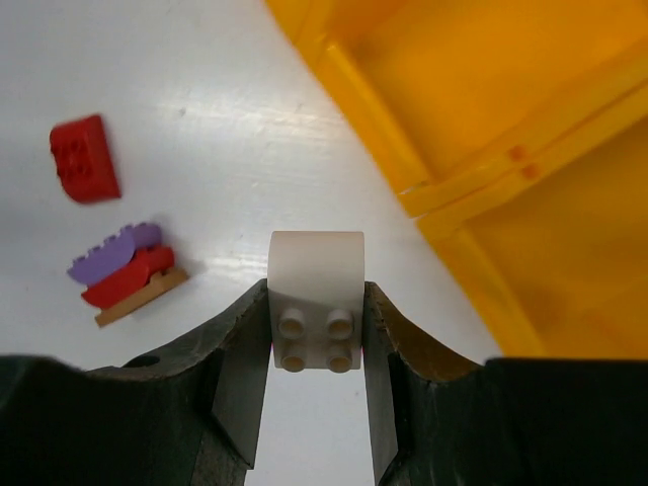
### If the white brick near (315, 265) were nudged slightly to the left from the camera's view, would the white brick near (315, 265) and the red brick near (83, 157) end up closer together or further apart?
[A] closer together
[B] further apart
[A]

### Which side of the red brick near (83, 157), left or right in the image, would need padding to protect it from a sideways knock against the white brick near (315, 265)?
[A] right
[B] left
[A]

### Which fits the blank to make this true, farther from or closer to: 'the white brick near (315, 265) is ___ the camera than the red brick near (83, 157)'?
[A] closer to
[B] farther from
[A]

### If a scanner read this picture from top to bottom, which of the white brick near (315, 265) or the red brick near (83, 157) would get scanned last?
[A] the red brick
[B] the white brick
[B]

